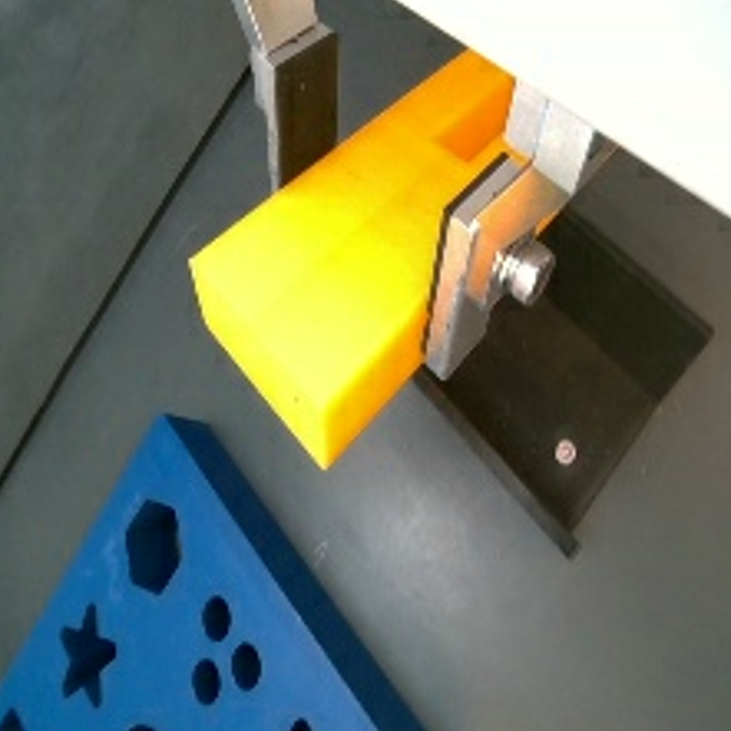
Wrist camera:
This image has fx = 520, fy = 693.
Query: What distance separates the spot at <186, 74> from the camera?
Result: 37.4 cm
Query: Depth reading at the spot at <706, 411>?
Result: 27.8 cm
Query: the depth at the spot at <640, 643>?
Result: 27.2 cm
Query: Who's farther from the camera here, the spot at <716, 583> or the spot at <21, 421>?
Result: The spot at <21, 421>
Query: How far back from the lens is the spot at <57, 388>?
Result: 40.9 cm
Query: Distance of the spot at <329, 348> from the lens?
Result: 12.7 cm
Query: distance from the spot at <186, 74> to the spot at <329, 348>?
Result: 31.8 cm
